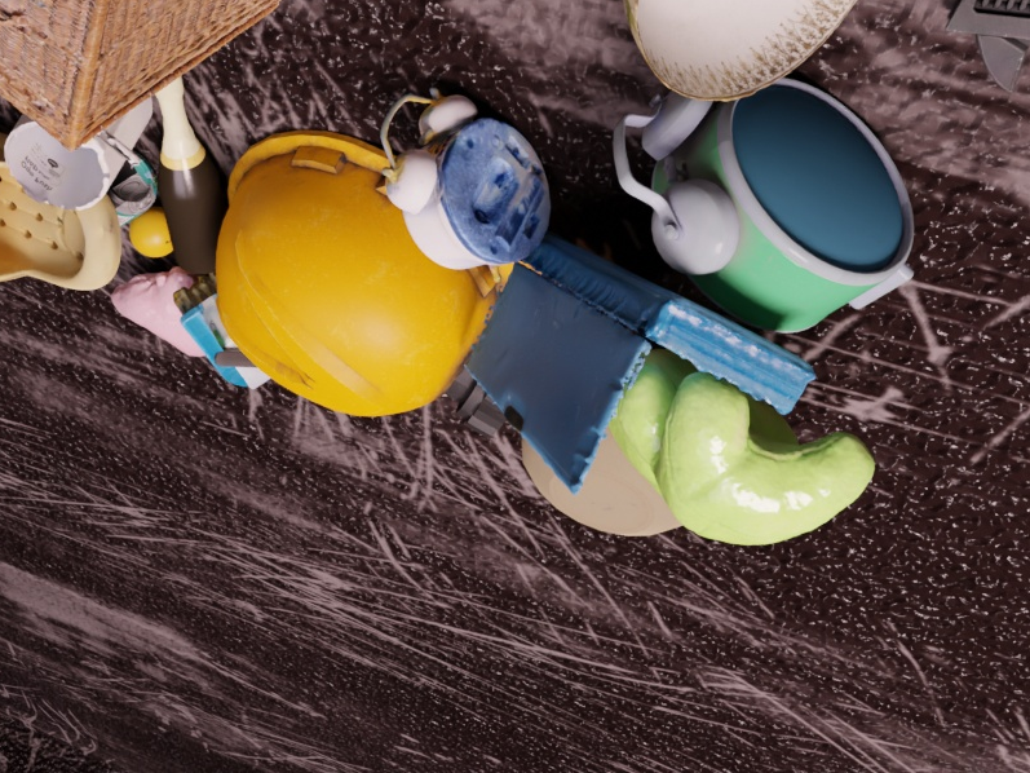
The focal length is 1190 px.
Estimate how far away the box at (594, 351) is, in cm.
67.2
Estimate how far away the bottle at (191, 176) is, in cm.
85.3
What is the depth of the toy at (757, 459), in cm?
74.7
